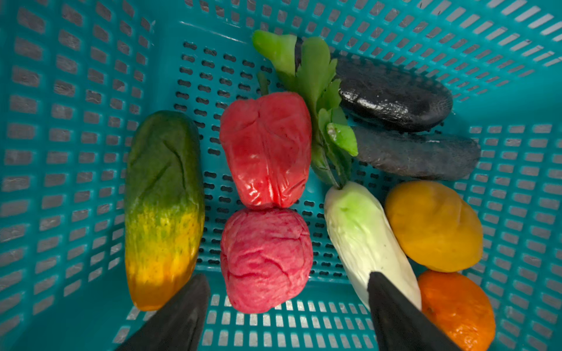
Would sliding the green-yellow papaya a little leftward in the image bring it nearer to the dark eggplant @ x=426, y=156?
no
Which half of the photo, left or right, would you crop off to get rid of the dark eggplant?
right
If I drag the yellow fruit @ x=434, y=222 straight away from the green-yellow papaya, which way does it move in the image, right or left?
right
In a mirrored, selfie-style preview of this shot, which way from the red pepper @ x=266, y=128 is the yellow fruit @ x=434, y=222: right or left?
left
